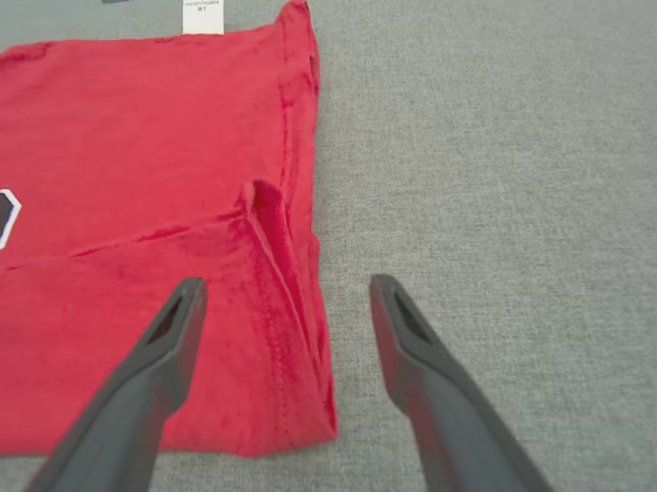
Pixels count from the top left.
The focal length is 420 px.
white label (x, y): (203, 8)
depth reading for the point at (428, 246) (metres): 0.17
